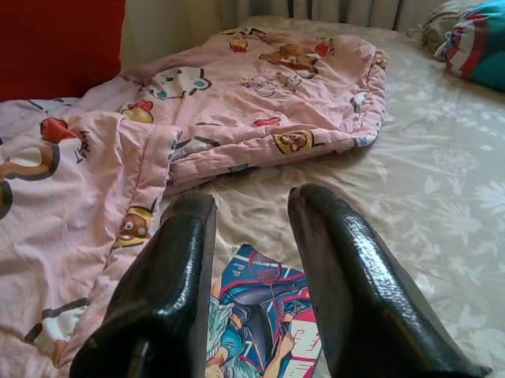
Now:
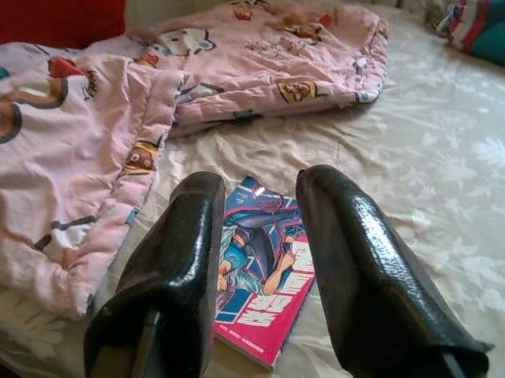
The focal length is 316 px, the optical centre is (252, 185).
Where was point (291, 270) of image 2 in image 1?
[291, 357]
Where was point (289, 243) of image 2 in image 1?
[288, 323]
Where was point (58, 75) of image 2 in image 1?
[50, 139]
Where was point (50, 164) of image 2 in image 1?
[42, 242]
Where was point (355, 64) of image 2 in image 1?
[353, 100]
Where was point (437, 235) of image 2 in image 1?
[443, 305]
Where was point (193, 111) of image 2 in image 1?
[188, 169]
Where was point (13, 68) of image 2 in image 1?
[5, 133]
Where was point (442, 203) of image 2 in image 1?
[446, 264]
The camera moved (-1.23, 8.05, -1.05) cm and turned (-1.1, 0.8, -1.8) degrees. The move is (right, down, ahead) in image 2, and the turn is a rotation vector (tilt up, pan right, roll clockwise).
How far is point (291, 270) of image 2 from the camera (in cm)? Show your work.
In image 1: (291, 357)
Lens distortion: small
Corrected for the turn = (291, 357) rotated by (1.1, -0.8, 1.8) degrees = (281, 350)
Parallax in y = 350 - 270 = 80 px
Pixels from centre = 350 - 185 = 165 px
Depth = (focal length * move down - pixels from centre * move ahead) / parallax = (316 * 8.05 - 165 * (-1.05)) / 80 = (2543.8 - (-173.25)) / 80 = 2717.05 / 80 = 34.0 cm
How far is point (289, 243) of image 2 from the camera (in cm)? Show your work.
In image 1: (288, 323)
Lens distortion: small
Corrected for the turn = (288, 323) rotated by (1.1, -0.8, 1.8) degrees = (279, 317)
Parallax in y = 317 - 243 = 74 px
Pixels from centre = 317 - 185 = 132 px
Depth = (focal length * move down - pixels from centre * move ahead) / parallax = (316 * 8.05 - 132 * (-1.05)) / 74 = (2543.8 - (-138.6)) / 74 = 2682.4 / 74 = 36.2 cm
